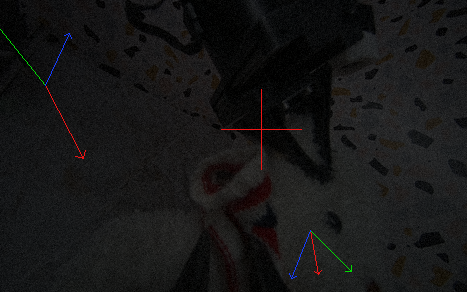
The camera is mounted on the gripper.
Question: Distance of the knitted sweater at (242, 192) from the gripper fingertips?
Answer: Around 3.3 cm, I'd say.

